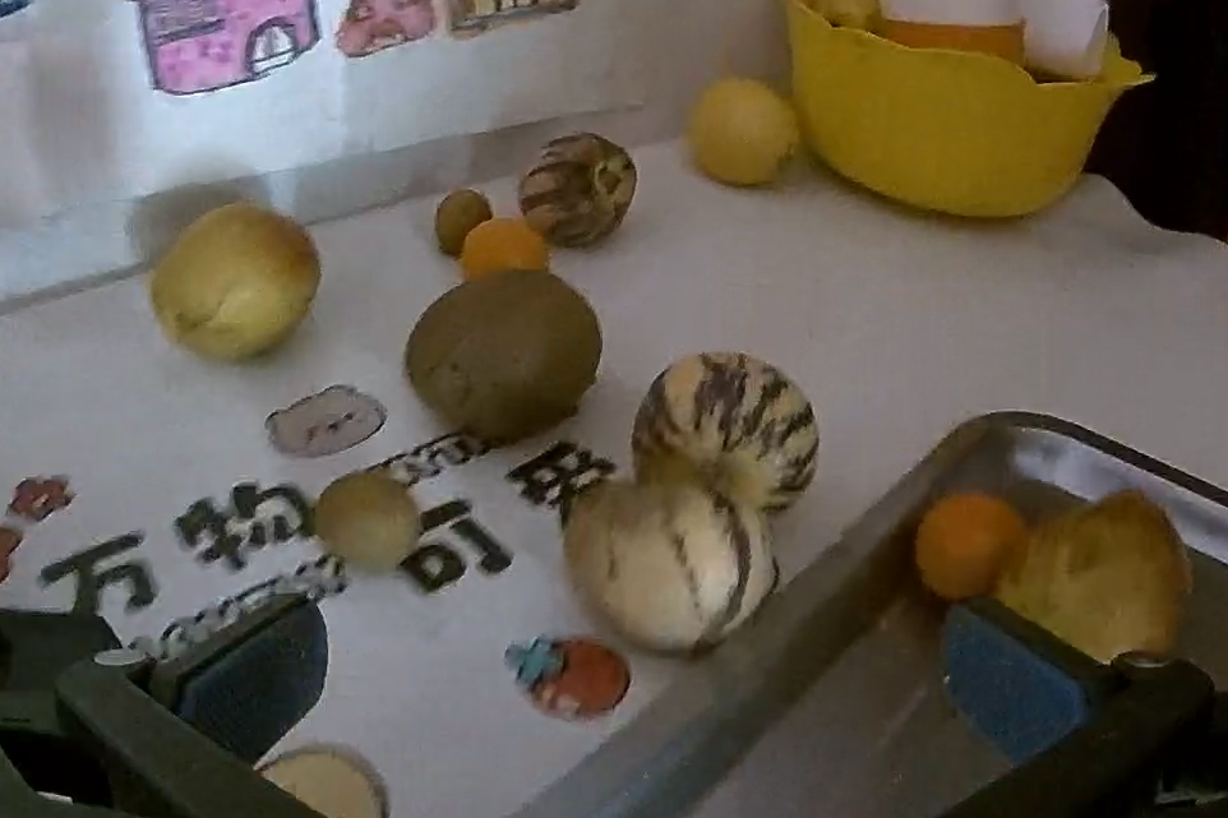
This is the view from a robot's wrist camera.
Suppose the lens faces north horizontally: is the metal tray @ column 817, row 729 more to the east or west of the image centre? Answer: East
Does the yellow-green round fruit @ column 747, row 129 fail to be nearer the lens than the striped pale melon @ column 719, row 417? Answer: Yes
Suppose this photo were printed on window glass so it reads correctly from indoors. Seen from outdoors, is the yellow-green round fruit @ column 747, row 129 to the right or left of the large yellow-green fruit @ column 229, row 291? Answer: Left
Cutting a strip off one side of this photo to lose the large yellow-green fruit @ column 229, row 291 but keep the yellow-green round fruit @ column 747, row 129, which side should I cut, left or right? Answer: Left
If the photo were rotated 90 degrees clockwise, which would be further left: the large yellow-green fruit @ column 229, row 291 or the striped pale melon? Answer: The striped pale melon
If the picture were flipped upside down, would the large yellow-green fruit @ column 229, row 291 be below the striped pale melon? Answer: Yes
